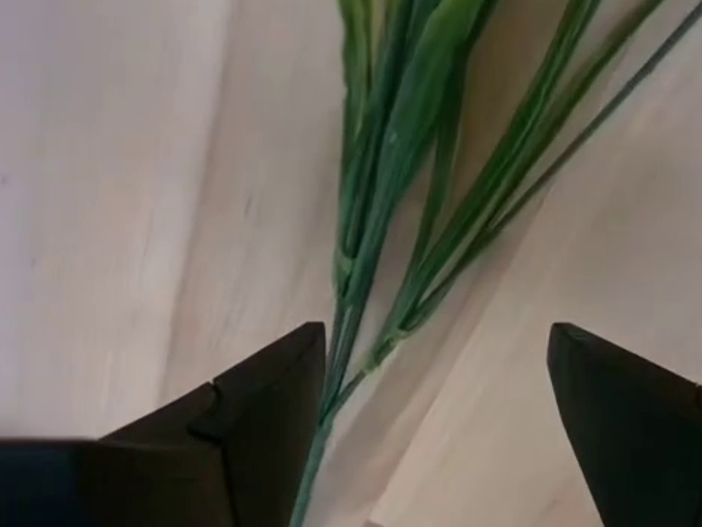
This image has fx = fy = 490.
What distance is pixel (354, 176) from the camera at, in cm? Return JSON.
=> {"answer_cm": 11.6}
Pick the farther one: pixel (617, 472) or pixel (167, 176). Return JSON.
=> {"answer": "pixel (167, 176)"}
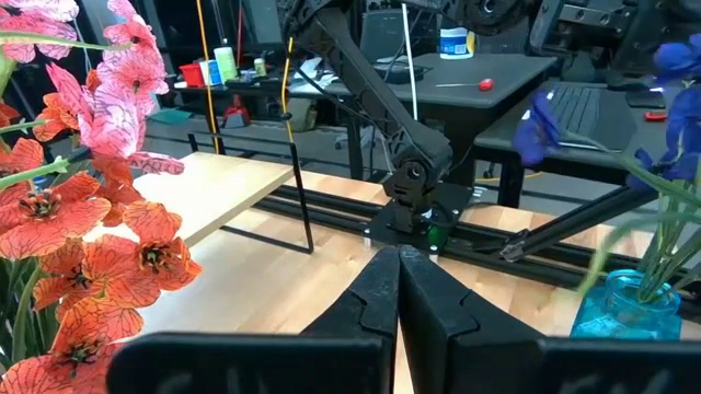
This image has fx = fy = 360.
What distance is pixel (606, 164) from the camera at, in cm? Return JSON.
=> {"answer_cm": 61.9}
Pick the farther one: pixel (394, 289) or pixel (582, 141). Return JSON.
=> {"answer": "pixel (582, 141)"}
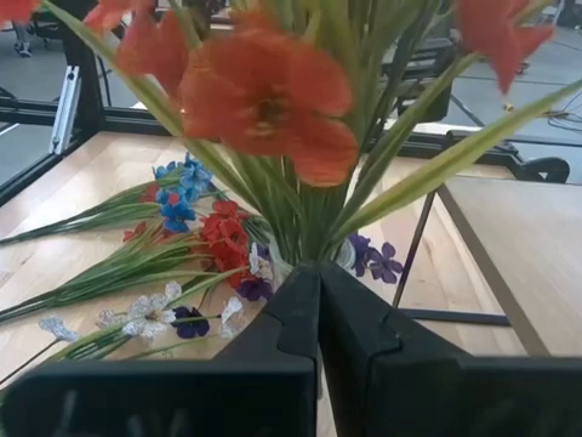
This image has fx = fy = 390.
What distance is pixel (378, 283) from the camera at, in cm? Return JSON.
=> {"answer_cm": 39.6}
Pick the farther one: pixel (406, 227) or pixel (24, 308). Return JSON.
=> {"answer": "pixel (406, 227)"}
